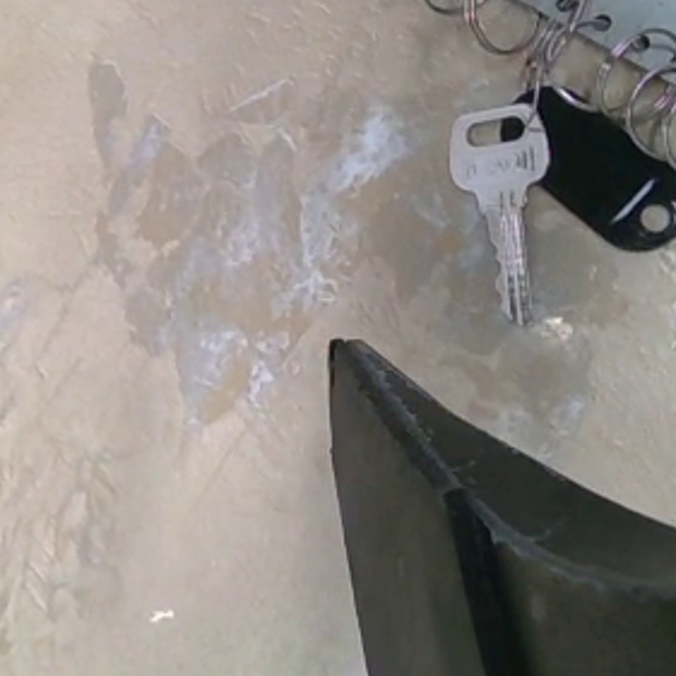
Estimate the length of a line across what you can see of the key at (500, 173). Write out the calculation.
True size ≈ 4.5 cm
Opposite edges: (500, 109), (500, 289)
Size in pixels = 289 - 109 = 180 px
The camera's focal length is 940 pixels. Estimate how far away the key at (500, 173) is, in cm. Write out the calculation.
Depth = focal length × true size / size in pixels = 940 × 4.5 / 180 = 23.5 cm
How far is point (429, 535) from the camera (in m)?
0.09
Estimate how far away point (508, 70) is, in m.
0.23
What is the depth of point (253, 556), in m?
0.25
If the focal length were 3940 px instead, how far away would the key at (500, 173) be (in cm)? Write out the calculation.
Depth = focal length × true size / size in pixels = 3940 × 4.5 / 180 = 98.5 cm
